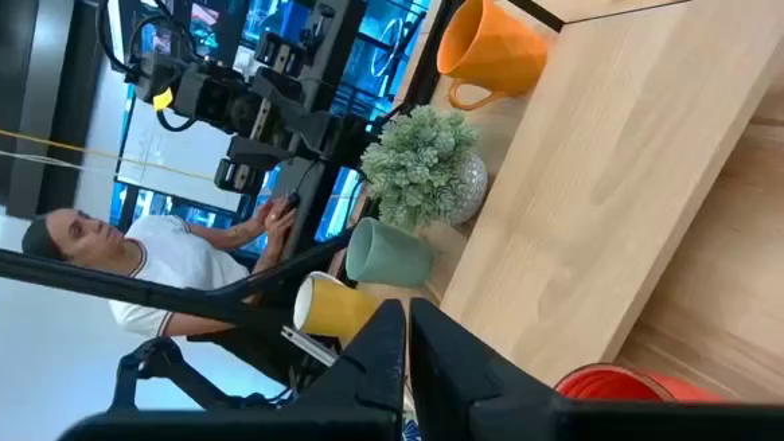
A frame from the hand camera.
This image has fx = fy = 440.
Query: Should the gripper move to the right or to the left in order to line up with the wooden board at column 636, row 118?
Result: right
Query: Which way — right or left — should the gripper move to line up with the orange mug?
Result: right
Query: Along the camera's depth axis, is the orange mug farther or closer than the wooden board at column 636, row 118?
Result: farther
